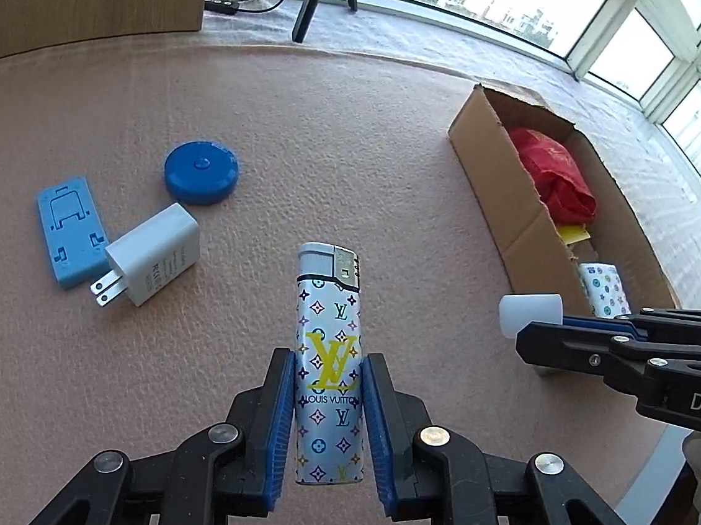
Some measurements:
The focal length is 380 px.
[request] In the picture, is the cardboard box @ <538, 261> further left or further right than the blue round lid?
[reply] Right
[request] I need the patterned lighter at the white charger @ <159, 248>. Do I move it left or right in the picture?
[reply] Left
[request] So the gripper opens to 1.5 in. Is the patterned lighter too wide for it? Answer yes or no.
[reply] No
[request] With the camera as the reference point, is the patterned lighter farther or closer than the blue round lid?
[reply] Closer
